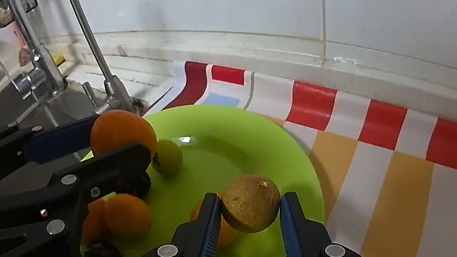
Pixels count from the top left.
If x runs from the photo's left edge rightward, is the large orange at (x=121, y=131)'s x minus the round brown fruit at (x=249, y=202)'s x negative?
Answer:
yes
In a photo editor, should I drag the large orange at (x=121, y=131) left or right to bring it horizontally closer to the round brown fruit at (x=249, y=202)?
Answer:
right
